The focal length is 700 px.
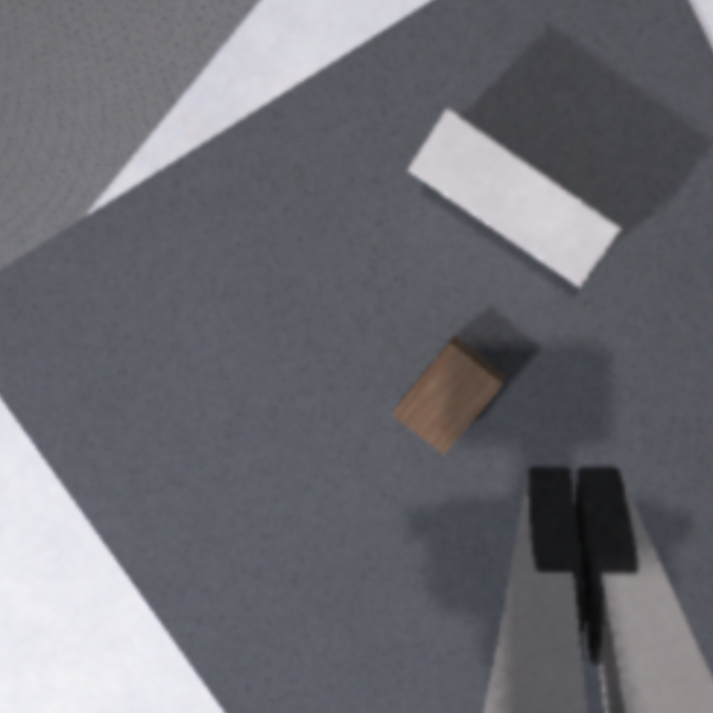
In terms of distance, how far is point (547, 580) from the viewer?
99mm

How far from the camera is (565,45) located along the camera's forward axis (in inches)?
12.89

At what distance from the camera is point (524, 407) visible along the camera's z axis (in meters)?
0.375

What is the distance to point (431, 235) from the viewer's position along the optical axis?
14.41 inches

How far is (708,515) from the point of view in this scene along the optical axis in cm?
36.3

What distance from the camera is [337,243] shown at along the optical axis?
1.246ft

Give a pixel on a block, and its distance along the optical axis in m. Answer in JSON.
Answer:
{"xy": [448, 395], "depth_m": 0.362}

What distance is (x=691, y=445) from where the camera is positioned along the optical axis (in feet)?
1.170

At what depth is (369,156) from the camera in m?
0.365
